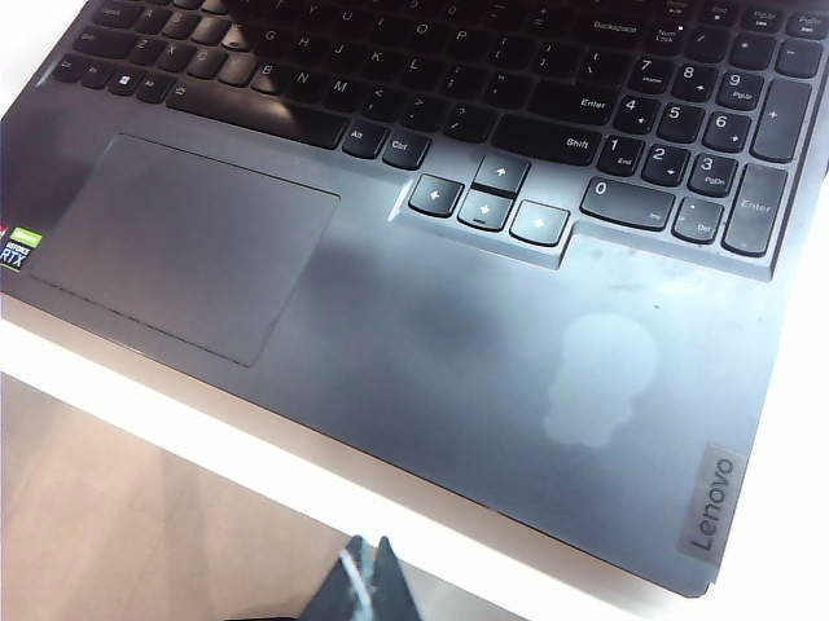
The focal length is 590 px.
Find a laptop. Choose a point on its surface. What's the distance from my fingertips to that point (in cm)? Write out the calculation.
Where the fingertips would meet: pixel (366, 537), depth ≈ 9.6 cm
Laptop: pixel (428, 324), depth ≈ 20.6 cm
Ahead = object depth - fingertip depth = 20.6 - 9.6 = 11.0 cm
Right of the fingertips ≈ 1.1 cm
Down from the fingertips ≈ -3.2 cm
Distance = √(ahead² + right² + down²) = √(11.0² + 1.1² + (-3.2)²) = 11.5 cm
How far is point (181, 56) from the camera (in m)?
0.28
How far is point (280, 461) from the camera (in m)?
0.22
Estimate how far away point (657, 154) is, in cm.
21.1
